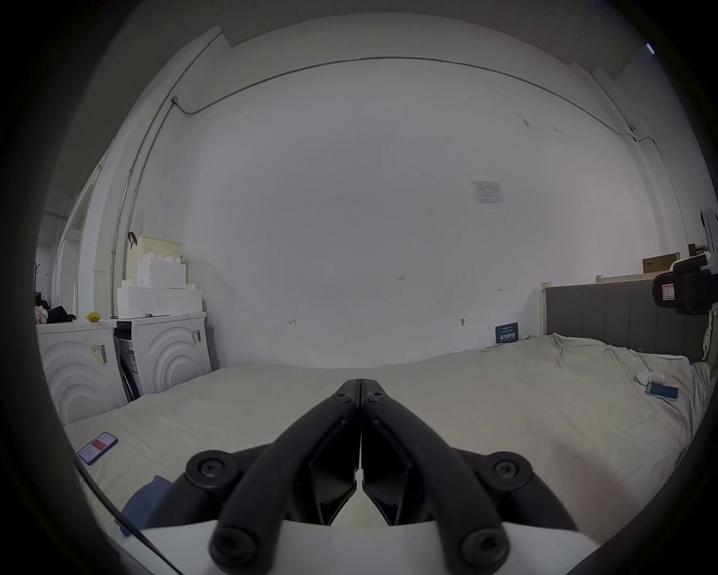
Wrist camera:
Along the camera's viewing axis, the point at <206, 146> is 134.5 cm out.
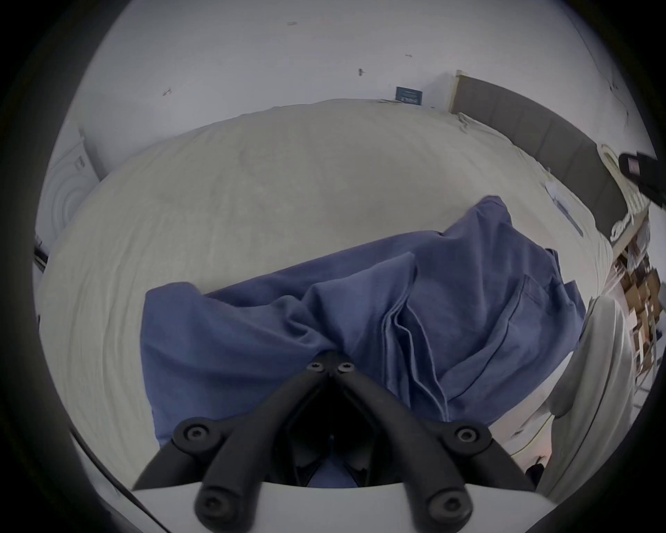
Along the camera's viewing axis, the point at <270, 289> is 14.6 cm out.
